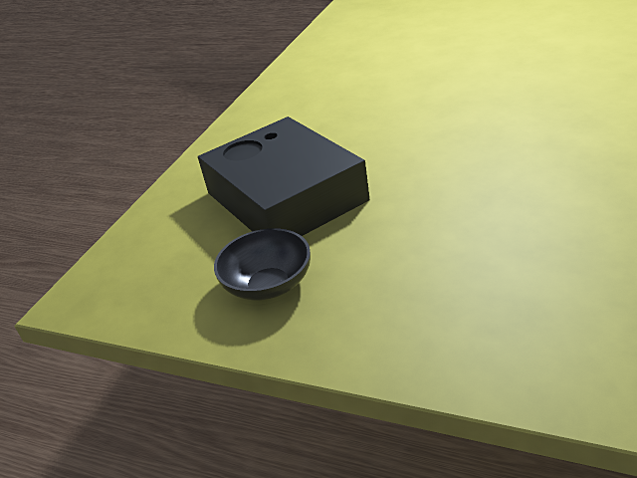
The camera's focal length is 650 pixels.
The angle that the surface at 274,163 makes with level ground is 0°.
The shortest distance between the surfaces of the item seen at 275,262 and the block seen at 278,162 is 0.5 centimeters.
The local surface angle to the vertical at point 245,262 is 51°.
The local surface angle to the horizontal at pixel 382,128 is 0°.
